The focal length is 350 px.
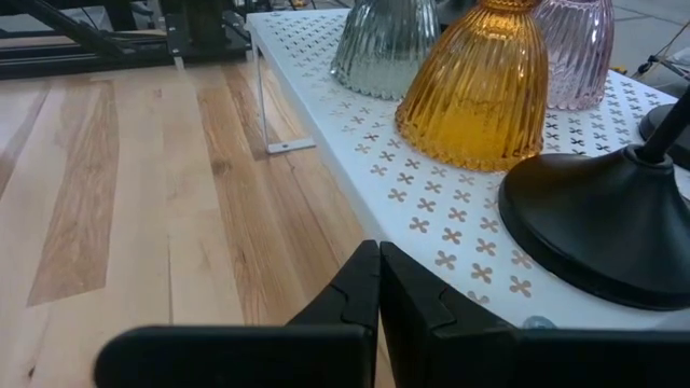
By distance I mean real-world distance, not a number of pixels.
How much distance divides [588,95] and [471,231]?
137 mm

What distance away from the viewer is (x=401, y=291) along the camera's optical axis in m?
0.075

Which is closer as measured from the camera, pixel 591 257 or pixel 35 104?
pixel 591 257

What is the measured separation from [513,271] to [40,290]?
0.986 feet

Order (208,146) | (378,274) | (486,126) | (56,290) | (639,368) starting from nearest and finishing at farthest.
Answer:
1. (639,368)
2. (378,274)
3. (486,126)
4. (56,290)
5. (208,146)

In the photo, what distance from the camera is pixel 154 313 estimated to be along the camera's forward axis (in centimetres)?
23.5

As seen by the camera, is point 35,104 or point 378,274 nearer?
point 378,274

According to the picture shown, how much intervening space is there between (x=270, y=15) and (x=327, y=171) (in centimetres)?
15.0

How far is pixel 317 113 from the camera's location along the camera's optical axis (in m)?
0.172

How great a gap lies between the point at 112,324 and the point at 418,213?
22.0 centimetres

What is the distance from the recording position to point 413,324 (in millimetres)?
68

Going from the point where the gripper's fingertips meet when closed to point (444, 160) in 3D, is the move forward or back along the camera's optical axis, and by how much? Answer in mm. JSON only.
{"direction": "forward", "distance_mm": 37}

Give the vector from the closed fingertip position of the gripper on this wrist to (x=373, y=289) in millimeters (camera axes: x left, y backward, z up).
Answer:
(5, 35, -1)

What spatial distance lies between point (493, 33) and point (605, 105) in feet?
0.367

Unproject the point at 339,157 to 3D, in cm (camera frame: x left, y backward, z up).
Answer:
(0.3, -14.5, 1.7)

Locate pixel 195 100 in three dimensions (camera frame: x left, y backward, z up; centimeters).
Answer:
(19.7, -45.9, 12.8)

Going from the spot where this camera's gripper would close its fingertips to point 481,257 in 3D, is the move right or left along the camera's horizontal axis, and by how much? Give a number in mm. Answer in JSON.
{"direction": "right", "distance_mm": 32}

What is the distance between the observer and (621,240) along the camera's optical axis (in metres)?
0.102

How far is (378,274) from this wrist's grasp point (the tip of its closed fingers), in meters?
0.026

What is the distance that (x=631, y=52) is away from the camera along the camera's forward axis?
2.966 meters

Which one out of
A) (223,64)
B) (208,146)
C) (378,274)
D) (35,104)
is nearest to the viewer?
(378,274)

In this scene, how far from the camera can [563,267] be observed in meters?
0.104

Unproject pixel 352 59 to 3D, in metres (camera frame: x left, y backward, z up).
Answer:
(-0.003, -0.193, 0.076)

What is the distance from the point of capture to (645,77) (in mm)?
2719

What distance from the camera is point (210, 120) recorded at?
424 mm

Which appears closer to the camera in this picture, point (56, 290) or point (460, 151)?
point (460, 151)

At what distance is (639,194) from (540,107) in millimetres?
52
